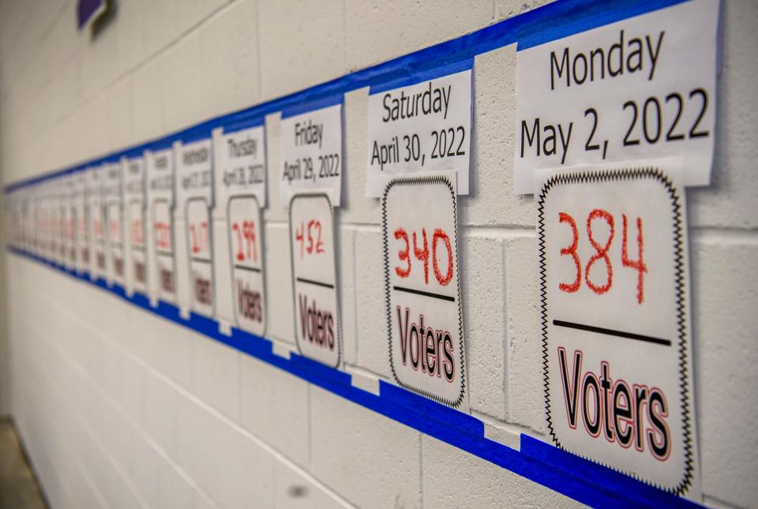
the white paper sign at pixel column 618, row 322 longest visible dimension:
26 cm
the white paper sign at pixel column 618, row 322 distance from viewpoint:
79 cm
